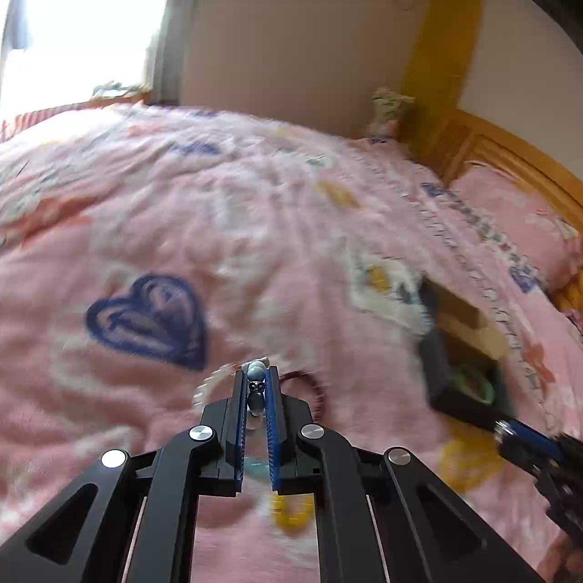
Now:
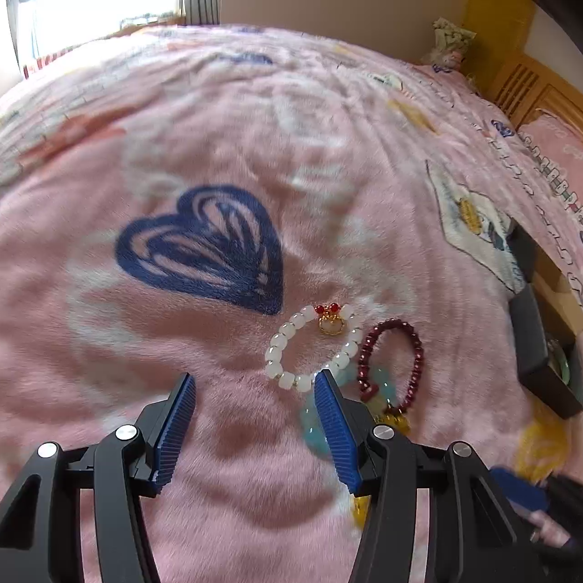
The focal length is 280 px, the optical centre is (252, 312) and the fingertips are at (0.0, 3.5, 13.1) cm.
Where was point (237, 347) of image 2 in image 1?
[173, 393]
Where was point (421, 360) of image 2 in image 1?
[324, 400]
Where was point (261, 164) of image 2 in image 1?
[196, 256]
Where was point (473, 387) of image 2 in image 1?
[378, 418]
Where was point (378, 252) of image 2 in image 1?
[285, 321]
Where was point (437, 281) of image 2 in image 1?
[337, 338]
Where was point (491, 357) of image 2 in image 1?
[395, 392]
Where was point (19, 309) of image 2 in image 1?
[7, 358]
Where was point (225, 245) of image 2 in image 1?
[166, 320]
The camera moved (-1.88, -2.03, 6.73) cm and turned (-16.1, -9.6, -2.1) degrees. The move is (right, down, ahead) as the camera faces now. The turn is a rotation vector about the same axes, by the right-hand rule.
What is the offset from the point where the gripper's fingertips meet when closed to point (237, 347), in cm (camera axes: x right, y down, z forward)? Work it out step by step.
Match in image 1: (173, 393)
Lens distortion: too large to triangulate
Estimated depth ≈ 17.1 cm
Right of the camera = (x − centre x) × depth / focal length = (237 − 252) × 17.1 / 280 = -0.9 cm
Down from the camera = (y − centre y) × depth / focal length = (347 − 312) × 17.1 / 280 = 2.1 cm
Offset = (right, down, depth) − fingertips = (-0.9, 2.1, 17.1) − (0.0, 3.5, 13.1) = (-0.9, -1.4, 4.0) cm
Between the fingers? no
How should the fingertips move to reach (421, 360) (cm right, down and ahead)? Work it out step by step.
Match in image 1: (324, 400)
Lens distortion: too large to triangulate
Estimated depth ≈ 17.5 cm
Right of the camera ≈ 12.3 cm
Down from the camera ≈ 3.5 cm
Offset = (right, down, depth) − fingertips = (12.3, 3.5, 17.5) − (0.0, 3.5, 13.1) = (12.3, 0.0, 4.4) cm
Between the fingers? no
